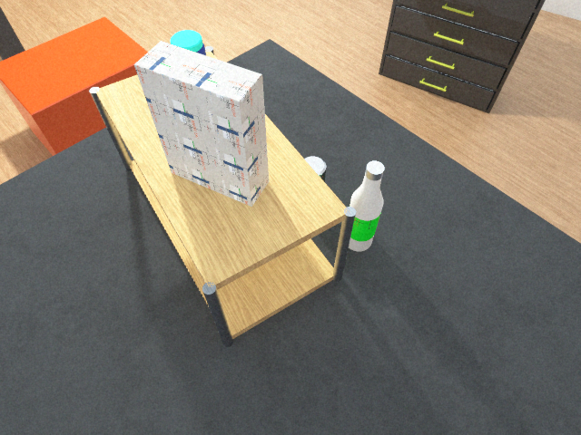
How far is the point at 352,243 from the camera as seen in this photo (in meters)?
0.895

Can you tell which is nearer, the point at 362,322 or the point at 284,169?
the point at 284,169

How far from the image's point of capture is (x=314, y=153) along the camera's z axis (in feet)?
3.501

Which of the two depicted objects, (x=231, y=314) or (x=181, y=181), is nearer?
(x=181, y=181)

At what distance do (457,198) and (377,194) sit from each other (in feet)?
1.010

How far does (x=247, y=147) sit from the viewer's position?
590mm

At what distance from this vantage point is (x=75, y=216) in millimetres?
962

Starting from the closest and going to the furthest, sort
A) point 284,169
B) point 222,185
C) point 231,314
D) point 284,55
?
1. point 222,185
2. point 284,169
3. point 231,314
4. point 284,55

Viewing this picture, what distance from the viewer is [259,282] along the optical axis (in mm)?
854

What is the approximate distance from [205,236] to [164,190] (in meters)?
0.116

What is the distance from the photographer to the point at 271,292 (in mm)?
842

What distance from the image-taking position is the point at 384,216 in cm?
96.3

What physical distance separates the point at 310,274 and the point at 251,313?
138 mm

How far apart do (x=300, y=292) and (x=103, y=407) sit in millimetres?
393

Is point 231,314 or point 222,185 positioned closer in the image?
point 222,185

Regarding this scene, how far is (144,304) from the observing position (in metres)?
0.847

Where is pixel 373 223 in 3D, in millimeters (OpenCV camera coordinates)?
(157, 11, 832)

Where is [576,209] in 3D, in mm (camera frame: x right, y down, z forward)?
(1266, -34, 1942)

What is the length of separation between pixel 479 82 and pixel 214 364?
1.991 m

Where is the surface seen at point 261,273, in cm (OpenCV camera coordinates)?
(-5.6, 11.0, 86.5)

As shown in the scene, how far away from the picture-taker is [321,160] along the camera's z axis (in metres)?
0.876

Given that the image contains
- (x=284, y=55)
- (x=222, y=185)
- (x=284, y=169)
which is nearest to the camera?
(x=222, y=185)

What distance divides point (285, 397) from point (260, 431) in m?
0.068
